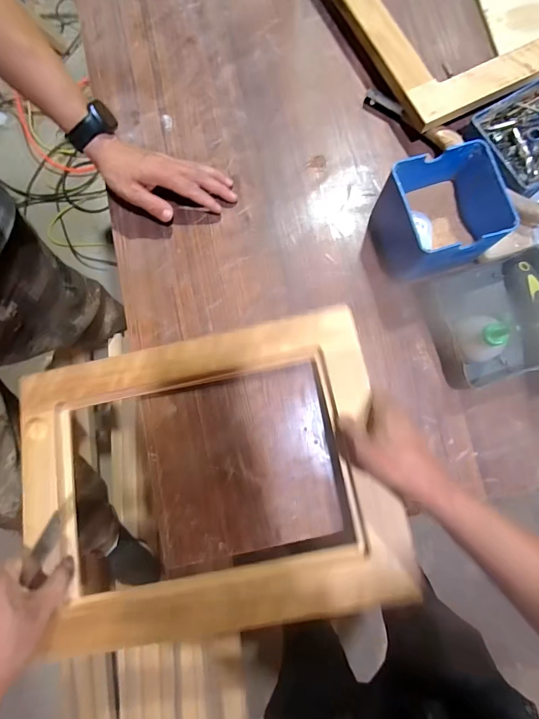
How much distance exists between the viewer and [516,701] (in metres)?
0.456

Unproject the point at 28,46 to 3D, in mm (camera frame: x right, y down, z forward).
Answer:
(-265, -343, 388)

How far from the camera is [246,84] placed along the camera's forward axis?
559 millimetres

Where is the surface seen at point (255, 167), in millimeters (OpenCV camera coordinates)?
(-22, -295, 542)

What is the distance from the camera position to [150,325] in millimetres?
522

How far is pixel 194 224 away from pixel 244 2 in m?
0.386

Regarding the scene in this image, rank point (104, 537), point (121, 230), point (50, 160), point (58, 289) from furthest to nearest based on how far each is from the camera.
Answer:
point (50, 160) > point (104, 537) > point (58, 289) > point (121, 230)

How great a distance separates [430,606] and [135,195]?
2.670 feet

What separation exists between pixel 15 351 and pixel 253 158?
54.4 cm

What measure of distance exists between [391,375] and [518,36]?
552 millimetres

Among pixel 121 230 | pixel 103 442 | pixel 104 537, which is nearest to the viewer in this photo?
pixel 121 230

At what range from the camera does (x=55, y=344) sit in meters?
0.756

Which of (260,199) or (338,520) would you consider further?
(260,199)

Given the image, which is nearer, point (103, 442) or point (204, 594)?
point (204, 594)

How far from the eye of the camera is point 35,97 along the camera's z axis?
415 mm

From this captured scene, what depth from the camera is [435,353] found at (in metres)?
0.499

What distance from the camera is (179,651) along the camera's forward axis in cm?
95.5

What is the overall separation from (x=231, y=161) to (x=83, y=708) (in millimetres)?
1411

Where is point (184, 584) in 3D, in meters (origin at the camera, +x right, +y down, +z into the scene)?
(-0.105, 0.277, 0.436)

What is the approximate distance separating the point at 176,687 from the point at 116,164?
122.6 cm

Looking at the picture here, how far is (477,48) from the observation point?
1.787ft

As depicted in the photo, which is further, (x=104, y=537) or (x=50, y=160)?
(x=50, y=160)

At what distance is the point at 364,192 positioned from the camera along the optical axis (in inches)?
21.04
